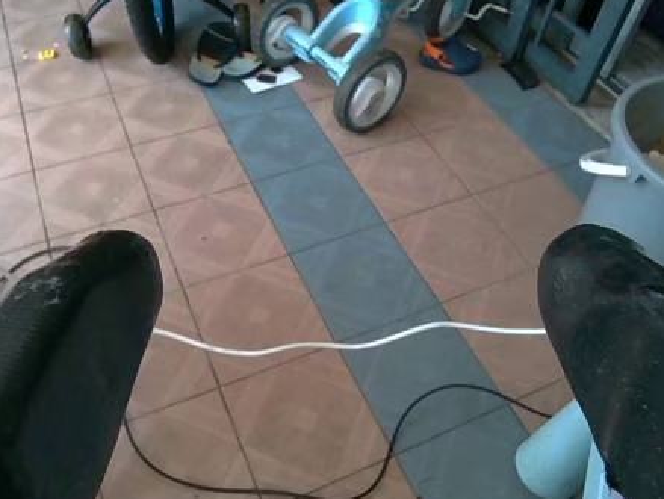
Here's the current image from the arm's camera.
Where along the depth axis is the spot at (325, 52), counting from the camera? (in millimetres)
Around 1279 millimetres
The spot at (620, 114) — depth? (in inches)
Around 34.8 inches
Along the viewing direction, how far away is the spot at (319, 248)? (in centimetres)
Around 108.4 centimetres
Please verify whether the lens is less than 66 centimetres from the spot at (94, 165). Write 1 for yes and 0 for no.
0
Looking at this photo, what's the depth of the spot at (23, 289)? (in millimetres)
Around 72 millimetres
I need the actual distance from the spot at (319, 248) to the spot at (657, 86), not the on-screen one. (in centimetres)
Around 59.4 centimetres
